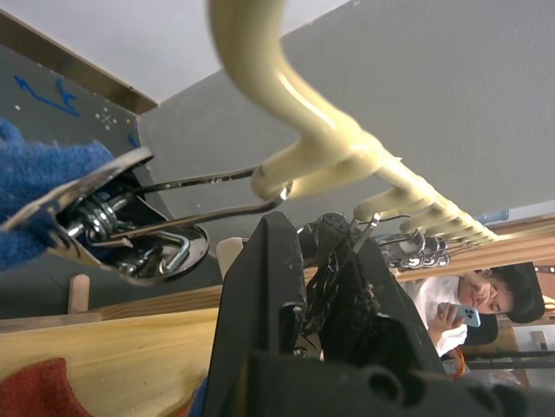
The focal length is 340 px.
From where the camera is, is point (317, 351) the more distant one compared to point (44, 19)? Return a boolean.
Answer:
False
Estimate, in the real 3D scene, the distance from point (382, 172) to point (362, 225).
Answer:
2.9 centimeters.
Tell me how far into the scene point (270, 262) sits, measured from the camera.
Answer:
7.0 centimeters.
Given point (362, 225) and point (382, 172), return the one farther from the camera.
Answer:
Point (362, 225).
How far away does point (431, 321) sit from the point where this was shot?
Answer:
99.2 centimeters.
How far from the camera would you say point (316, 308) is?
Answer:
7.8 centimeters.
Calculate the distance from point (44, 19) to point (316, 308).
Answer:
92.0 centimeters.
